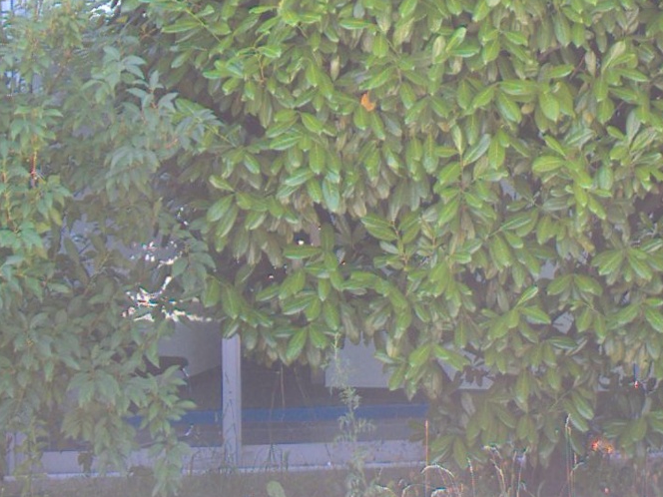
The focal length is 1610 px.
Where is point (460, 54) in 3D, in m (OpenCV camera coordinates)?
(0.39, -0.56, 4.87)

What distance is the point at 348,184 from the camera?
518 cm

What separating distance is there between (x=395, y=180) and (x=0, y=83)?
53.0 inches

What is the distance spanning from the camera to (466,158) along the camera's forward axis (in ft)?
16.7

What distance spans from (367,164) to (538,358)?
0.90 metres

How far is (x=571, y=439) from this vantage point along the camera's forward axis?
5.96 metres

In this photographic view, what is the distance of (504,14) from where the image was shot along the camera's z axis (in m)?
4.88

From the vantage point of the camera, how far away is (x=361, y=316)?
542cm

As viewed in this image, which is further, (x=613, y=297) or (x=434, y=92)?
(x=613, y=297)

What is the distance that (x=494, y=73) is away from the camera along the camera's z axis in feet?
16.5

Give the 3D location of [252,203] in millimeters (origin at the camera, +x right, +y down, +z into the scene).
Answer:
(-255, -141, 5271)

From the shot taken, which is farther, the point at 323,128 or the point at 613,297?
the point at 613,297

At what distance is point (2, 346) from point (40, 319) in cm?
14

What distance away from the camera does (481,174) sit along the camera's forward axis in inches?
202

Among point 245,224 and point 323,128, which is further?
point 245,224

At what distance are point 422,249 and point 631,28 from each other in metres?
0.97

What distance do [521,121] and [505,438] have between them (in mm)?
1146

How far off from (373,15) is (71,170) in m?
1.09

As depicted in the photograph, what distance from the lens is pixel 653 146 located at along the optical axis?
5141 millimetres

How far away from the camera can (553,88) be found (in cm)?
499

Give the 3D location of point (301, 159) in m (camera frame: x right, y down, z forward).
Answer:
(-0.10, -0.27, 5.20)
